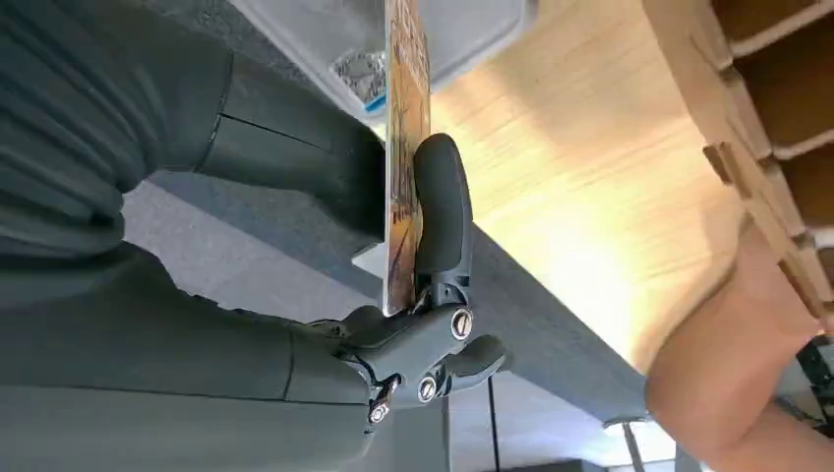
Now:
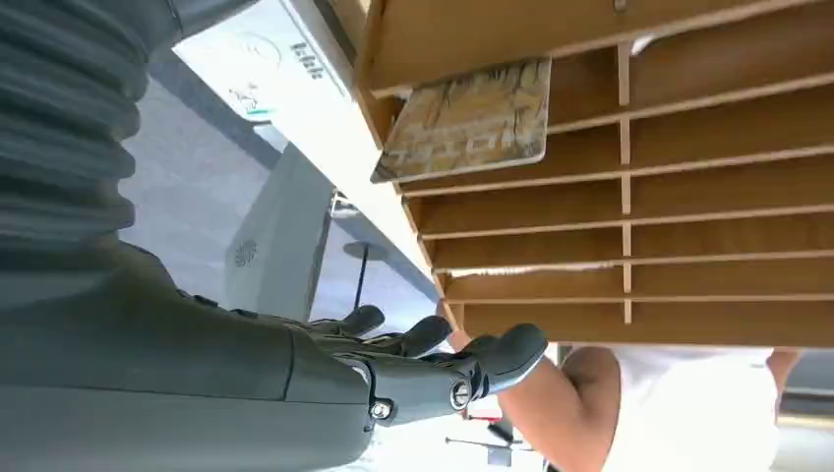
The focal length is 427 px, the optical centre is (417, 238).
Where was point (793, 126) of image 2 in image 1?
out of view
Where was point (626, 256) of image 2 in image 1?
out of view
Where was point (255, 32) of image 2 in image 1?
out of view
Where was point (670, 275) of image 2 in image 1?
out of view
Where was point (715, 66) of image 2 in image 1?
out of view
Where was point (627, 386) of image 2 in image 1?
out of view
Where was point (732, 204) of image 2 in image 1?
out of view
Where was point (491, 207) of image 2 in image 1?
out of view
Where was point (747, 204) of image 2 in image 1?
out of view
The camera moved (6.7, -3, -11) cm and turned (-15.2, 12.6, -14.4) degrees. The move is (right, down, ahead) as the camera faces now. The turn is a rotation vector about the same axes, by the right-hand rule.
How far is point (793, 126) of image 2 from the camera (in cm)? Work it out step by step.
Same point in image 1: out of view, so can't triangulate
Estimated depth: about 15.1 cm
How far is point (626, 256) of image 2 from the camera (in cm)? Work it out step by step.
Same point in image 1: out of view, so can't triangulate
Estimated depth: about 20.1 cm
